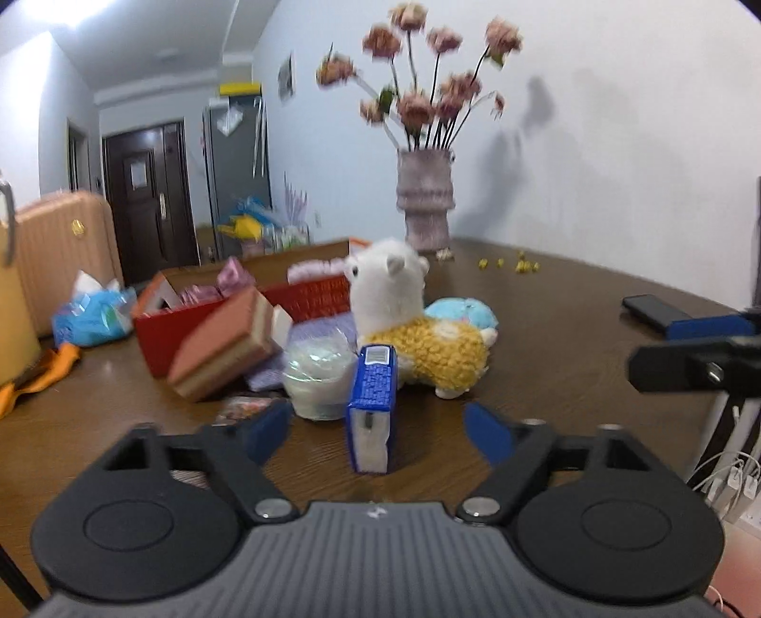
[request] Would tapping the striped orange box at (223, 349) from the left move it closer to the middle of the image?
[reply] yes
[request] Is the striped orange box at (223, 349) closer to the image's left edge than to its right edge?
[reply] yes
